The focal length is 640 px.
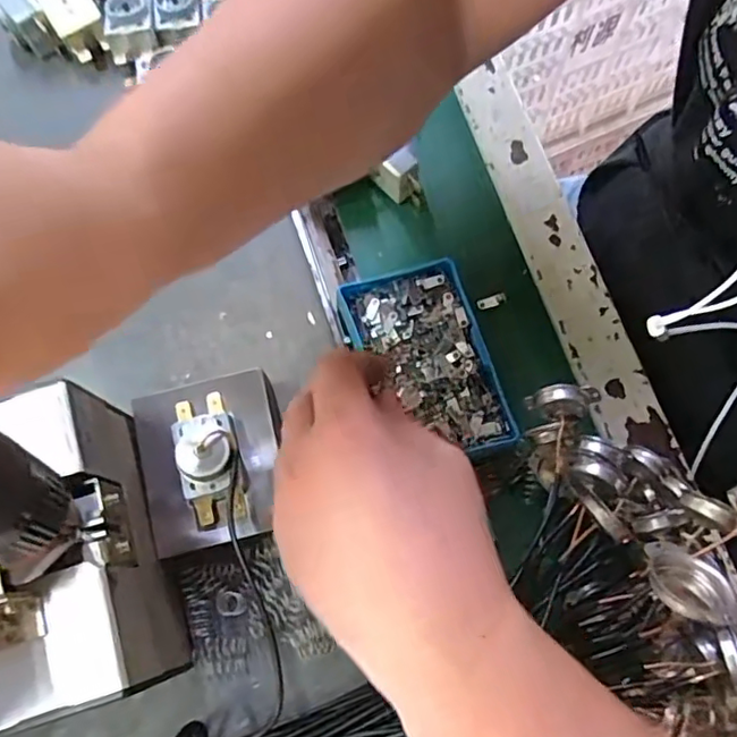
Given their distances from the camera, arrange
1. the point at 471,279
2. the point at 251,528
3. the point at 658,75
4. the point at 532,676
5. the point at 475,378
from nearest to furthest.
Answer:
the point at 532,676
the point at 251,528
the point at 475,378
the point at 471,279
the point at 658,75

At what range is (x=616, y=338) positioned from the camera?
0.379 m

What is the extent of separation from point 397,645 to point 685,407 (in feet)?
0.850

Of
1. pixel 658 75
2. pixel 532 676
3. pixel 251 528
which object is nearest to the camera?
pixel 532 676

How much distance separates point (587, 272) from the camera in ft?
1.288

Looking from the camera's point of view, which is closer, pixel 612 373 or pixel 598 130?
pixel 612 373

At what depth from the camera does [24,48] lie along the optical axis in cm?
41.8

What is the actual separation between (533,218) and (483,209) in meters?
0.032

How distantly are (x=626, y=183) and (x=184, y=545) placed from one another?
0.345 meters

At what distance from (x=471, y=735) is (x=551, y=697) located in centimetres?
2.7

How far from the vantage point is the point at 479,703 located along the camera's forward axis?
0.603 ft

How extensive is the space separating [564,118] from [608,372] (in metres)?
0.622

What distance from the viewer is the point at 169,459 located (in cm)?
31.1

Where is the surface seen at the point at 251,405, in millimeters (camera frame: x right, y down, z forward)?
(-57, 19, 317)

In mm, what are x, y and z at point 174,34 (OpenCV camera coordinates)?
(-112, -192, 397)

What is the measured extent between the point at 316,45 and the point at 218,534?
20.6cm

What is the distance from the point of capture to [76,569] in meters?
0.243

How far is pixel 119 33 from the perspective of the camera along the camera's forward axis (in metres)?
0.389

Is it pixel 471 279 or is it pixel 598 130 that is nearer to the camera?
pixel 471 279

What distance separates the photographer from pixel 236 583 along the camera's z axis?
0.307 m

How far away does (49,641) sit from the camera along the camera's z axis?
23.5 centimetres

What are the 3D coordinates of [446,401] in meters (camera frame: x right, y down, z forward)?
(0.044, 0.019, 0.357)

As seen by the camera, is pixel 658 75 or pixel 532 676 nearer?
pixel 532 676
